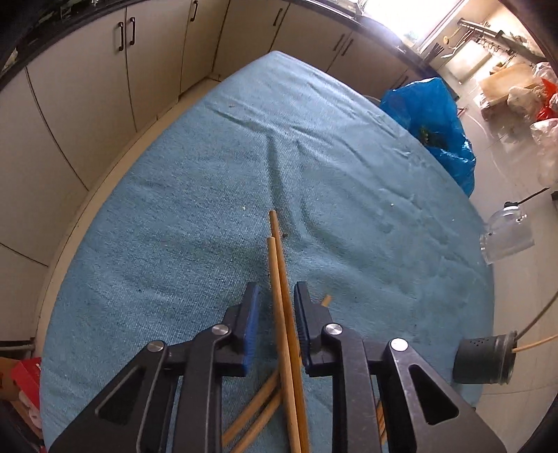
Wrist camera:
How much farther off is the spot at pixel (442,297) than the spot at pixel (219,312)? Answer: 85 millimeters
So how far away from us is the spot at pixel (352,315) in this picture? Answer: 160 millimeters
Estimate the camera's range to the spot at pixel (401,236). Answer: 214 millimeters
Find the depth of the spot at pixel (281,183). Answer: 177 millimeters
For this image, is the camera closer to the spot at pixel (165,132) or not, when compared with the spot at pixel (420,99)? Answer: yes
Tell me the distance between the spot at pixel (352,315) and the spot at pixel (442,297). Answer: 166 millimeters
